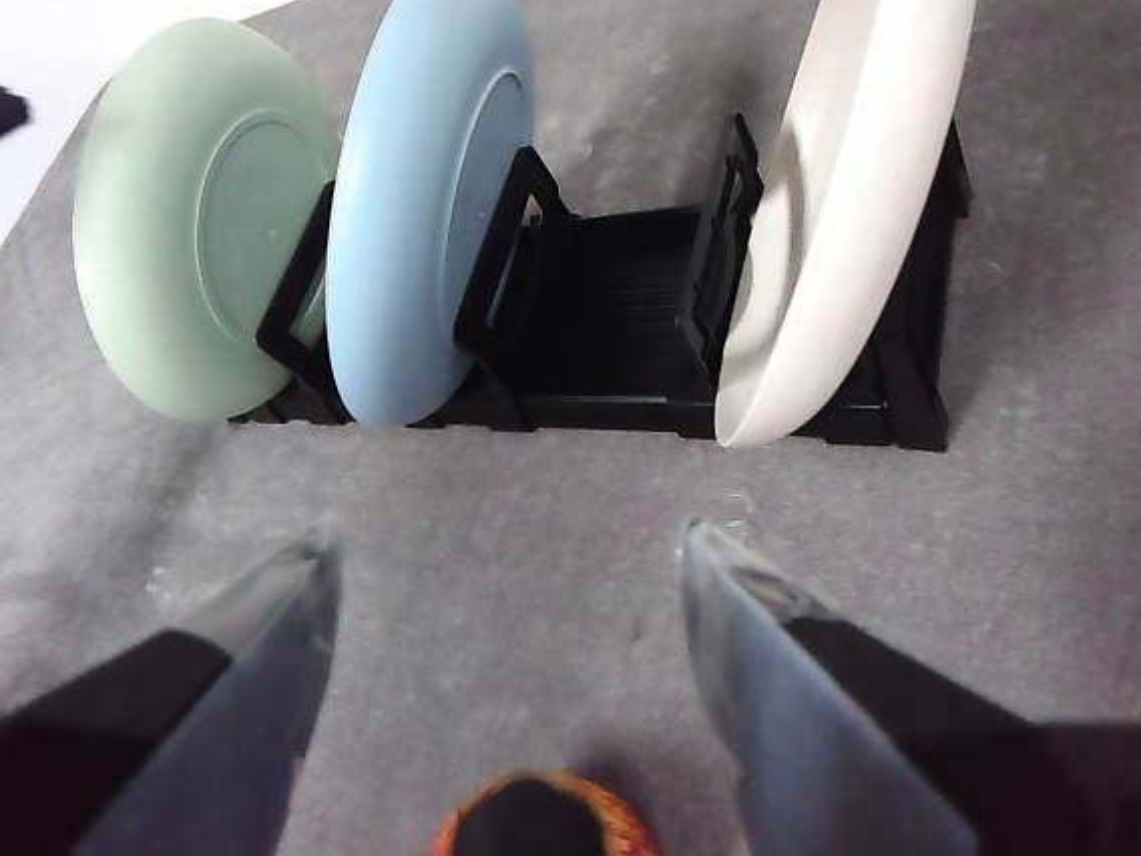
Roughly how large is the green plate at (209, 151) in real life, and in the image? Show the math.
Actual size ≈ 18.0 cm
Edges: (155, 406), (238, 25)
Apparent size = √((238 − 155)² + (406 − 25)²) = 390 px
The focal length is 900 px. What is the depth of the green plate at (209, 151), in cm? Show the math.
Depth = focal length × actual size ÷ apparent size = 900 × 18.0 ÷ 390 = 41.5 cm
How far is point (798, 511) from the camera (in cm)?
34.1
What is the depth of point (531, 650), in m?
0.367
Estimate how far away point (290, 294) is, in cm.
45.7
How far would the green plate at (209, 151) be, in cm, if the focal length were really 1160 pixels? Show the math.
Depth = focal length × actual size ÷ apparent size = 1160 × 18.0 ÷ 390 = 53.5 cm
